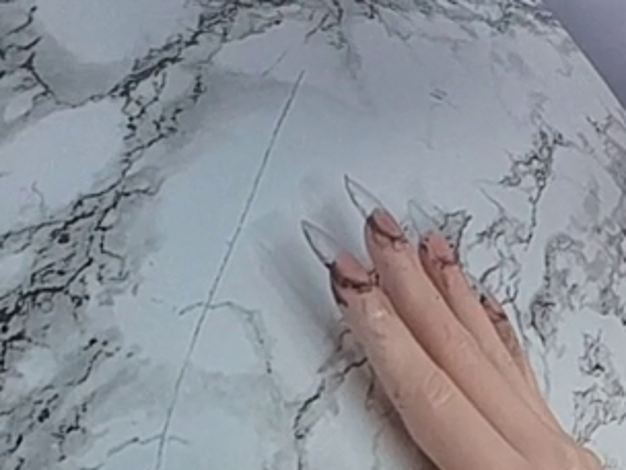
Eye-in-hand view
(1) What depth would a depth sensor at the camera report for point <145, 452>?
1) 15 cm
2) 7 cm
3) 3 cm
4) 32 cm
Solution: 1
(2) Tell me which of point <561, 130> and point <612, 361> sits nearer to the lens.
1) point <612, 361>
2) point <561, 130>
Solution: 1
(3) Quick one: depth of point <359, 345>?
1) 19 cm
2) 40 cm
Solution: 1
(4) From the camera's point of view, which is nearer: point <624, 281> or point <163, 260>?
1) point <624, 281>
2) point <163, 260>
Solution: 2
(5) Length of the straight line joining point <163, 260> and point <612, 361>?
1) 21 cm
2) 10 cm
3) 46 cm
4) 99 cm
Solution: 1
(6) Is distance camera to point <365, 291> smaller than 7.6 cm?
1) No
2) Yes
Solution: 1
